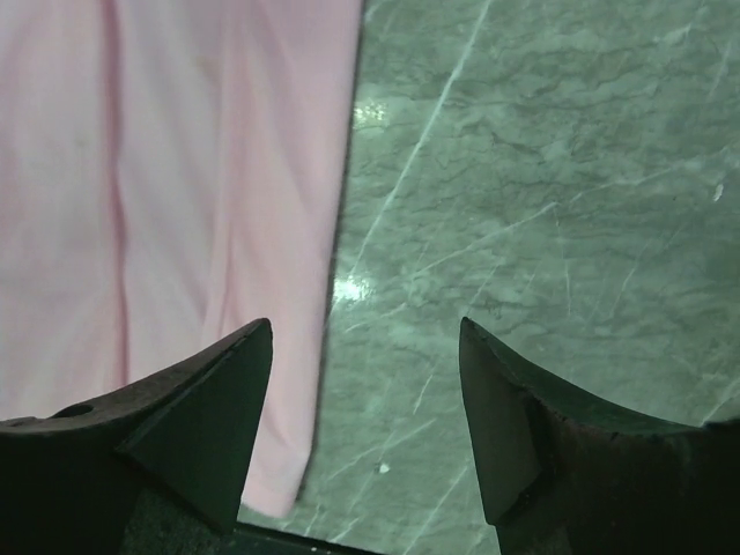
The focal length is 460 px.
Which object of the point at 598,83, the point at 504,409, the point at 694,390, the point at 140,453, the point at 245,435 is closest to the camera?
the point at 140,453

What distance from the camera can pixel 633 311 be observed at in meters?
0.262

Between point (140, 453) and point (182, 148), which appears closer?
point (140, 453)

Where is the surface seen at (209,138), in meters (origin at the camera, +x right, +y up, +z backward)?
(-0.107, 0.086, -0.285)

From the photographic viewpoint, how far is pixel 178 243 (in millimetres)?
306

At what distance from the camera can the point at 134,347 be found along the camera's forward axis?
332 millimetres

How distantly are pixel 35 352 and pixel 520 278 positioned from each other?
0.366 m

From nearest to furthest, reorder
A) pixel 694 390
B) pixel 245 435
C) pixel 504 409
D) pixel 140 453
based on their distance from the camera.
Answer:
pixel 140 453 → pixel 504 409 → pixel 245 435 → pixel 694 390

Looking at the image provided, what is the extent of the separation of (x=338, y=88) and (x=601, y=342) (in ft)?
0.709

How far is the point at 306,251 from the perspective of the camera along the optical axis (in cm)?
29.0

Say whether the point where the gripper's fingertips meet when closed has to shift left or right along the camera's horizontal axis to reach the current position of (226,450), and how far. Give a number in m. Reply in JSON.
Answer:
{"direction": "left", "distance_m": 0.031}

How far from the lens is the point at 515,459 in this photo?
0.284 feet

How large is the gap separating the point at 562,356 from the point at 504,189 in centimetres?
10.8

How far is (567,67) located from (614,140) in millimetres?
47

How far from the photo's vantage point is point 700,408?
10.52 inches

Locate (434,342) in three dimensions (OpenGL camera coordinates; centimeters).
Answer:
(3.5, -4.3, -28.9)

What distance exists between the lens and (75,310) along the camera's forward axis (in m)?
0.335

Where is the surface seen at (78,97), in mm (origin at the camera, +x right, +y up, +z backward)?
(-198, 116, -295)

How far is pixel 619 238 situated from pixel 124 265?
321 mm

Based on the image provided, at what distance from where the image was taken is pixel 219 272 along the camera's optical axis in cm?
30.5

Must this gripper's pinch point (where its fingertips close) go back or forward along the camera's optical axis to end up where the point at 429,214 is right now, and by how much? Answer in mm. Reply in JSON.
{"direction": "forward", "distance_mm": 122}

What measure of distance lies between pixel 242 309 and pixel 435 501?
18.8 centimetres

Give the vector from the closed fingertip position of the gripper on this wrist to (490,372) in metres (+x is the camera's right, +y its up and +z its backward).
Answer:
(0.031, -0.004, 0.045)

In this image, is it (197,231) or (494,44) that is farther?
(197,231)

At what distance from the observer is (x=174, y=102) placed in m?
0.284

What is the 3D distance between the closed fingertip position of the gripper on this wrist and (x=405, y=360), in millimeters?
152

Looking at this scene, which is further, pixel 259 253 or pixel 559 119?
pixel 259 253
